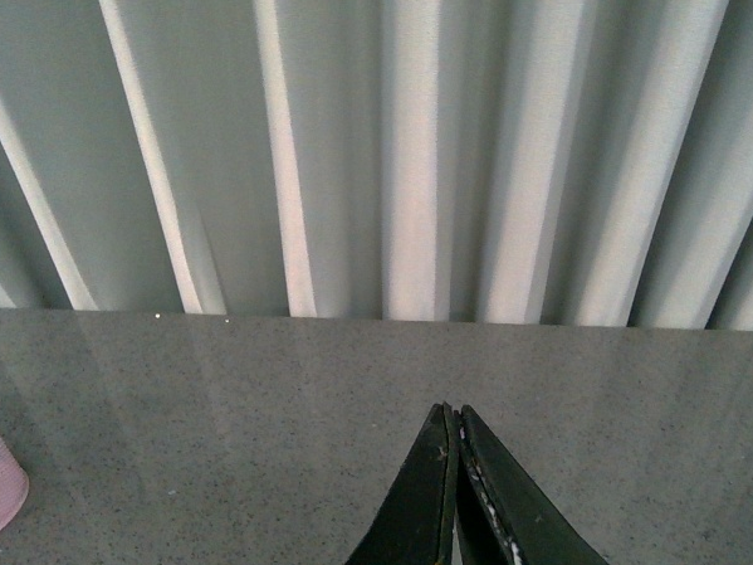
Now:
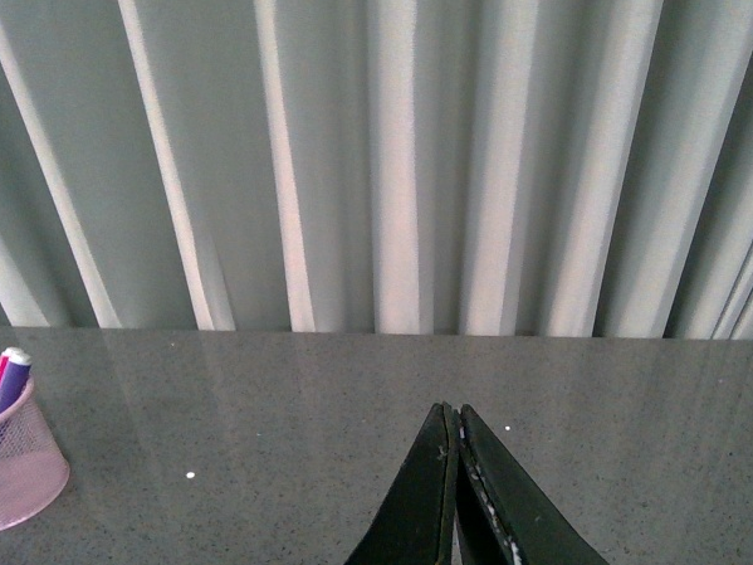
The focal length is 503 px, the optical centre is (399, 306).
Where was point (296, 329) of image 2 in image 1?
[294, 313]
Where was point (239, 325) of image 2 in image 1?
[230, 308]
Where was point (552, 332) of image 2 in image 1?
[583, 321]
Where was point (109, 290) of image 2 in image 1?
[82, 268]
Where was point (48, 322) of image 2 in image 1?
[14, 304]
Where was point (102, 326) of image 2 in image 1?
[76, 308]
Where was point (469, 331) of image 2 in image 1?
[489, 319]
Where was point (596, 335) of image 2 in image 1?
[632, 325]
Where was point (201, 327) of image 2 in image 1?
[188, 310]
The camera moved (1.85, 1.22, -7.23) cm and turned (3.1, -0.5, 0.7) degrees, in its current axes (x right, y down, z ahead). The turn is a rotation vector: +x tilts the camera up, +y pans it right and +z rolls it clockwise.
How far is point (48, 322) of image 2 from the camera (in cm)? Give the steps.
Match in image 1: (14, 304)
Lens distortion: small
Corrected for the turn = (14, 304) rotated by (-3.1, 0.5, -0.7) degrees = (21, 336)
Disparity in x = 21 - 48 = -27 px
Pixels from centre = 21 - 399 = -378 px
Depth = (focal length * move right - pixels from centre * move ahead) / disparity = (503 * 1.85 - (-378) * (-7.23)) / (-27) = (930.55 - 2732.94) / (-27) = -1802.39 / (-27) = 66.8 cm
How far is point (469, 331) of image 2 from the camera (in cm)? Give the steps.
Match in image 1: (489, 319)
Lens distortion: small
Corrected for the turn = (489, 319) rotated by (-3.1, 0.5, -0.7) degrees = (494, 345)
Disparity in x = 494 - 469 = 25 px
Pixels from centre = 494 - 399 = 95 px
Depth = (focal length * move right - pixels from centre * move ahead) / disparity = (503 * 1.85 - 95 * (-7.23)) / 25 = (930.55 - (-686.85)) / 25 = 1617.4 / 25 = 64.7 cm
